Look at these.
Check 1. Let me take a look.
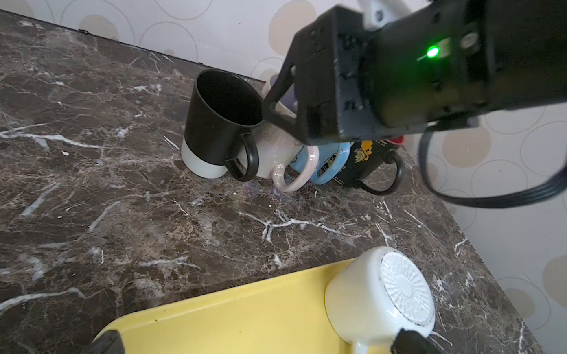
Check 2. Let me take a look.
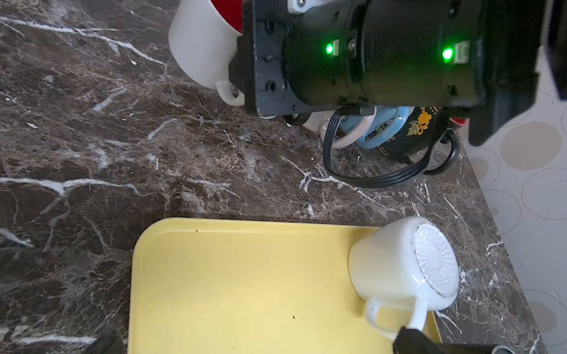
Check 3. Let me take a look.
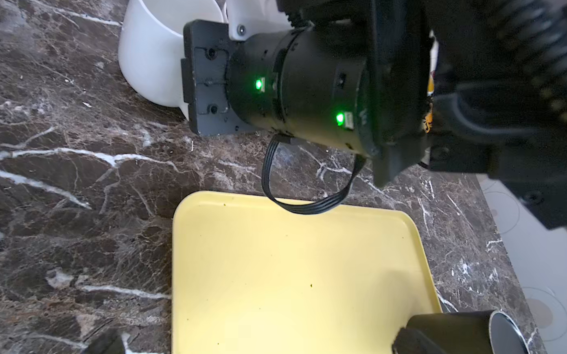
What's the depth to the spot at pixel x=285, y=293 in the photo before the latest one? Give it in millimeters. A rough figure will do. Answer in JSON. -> {"result_mm": 285}
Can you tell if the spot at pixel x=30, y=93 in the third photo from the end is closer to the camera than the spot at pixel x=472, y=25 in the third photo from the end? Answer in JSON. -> {"result": false}
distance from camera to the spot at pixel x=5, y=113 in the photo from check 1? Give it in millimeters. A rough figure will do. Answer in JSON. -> {"result_mm": 266}
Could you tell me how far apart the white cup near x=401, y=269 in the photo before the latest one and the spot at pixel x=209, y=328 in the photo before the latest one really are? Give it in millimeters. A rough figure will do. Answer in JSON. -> {"result_mm": 193}
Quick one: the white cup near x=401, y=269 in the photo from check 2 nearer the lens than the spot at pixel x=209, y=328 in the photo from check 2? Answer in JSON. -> {"result": false}
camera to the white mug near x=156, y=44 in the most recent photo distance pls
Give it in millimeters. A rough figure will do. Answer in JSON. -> {"result_mm": 238}
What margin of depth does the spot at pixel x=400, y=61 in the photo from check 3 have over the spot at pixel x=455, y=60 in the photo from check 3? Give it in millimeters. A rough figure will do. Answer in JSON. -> {"result_mm": 23}
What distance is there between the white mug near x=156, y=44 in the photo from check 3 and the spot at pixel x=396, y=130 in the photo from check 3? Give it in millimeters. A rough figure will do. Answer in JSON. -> {"result_mm": 216}
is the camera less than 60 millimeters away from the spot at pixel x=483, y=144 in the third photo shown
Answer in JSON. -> {"result": false}
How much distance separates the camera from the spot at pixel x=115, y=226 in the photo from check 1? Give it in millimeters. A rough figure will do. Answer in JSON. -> {"result_mm": 261}
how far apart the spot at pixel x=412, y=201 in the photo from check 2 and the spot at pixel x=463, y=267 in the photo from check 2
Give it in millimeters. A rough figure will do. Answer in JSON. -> {"result_mm": 141}
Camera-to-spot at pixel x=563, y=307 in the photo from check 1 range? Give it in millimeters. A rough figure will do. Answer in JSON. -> {"result_mm": 583}
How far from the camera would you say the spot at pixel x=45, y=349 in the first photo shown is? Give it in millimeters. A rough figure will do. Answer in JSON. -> {"result_mm": 183}
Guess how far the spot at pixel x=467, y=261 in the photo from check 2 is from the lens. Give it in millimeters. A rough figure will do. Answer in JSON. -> {"result_mm": 515}
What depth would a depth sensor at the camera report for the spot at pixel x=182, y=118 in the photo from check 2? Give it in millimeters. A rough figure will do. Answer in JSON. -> {"result_mm": 306}
